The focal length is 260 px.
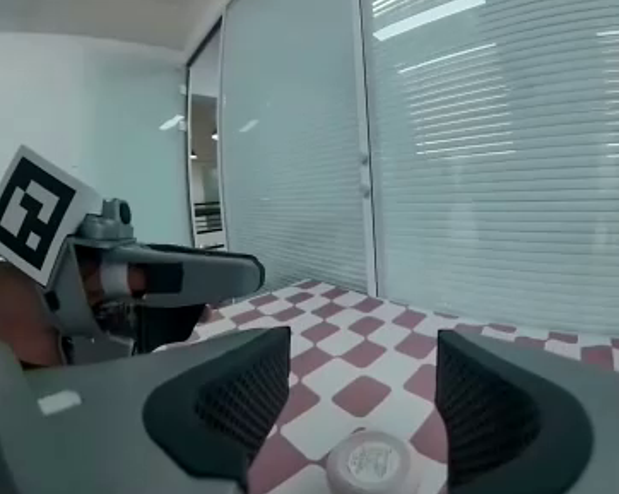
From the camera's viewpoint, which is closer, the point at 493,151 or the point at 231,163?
the point at 493,151

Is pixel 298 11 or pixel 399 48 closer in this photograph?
pixel 399 48

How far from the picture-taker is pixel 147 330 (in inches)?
6.84

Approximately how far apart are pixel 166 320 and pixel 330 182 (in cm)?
78.9

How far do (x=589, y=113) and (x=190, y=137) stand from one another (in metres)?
2.967

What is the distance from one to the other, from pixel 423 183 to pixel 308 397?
0.568m

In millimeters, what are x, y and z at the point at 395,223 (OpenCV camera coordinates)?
(250, -67, 722)

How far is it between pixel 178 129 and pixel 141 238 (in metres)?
1.146

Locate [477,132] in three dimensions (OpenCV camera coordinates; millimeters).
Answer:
(391, -266, 485)

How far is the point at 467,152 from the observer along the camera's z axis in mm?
516

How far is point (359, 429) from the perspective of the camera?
370 mm

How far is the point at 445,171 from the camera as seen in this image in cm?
57.2

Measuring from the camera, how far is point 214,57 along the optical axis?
6.539 ft

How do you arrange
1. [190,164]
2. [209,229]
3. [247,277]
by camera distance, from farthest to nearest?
1. [209,229]
2. [190,164]
3. [247,277]

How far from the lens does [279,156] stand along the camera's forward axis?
112.0cm

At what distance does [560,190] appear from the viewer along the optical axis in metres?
0.377

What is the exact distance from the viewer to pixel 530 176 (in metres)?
0.418
